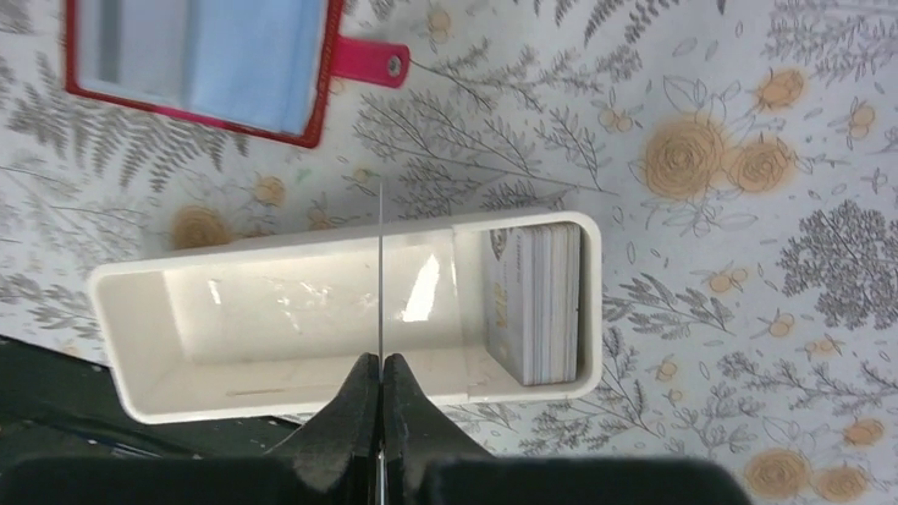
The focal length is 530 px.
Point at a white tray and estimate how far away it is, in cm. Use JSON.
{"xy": [241, 320], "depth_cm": 35.0}
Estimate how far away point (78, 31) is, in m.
0.297
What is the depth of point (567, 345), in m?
0.275
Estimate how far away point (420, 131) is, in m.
0.302
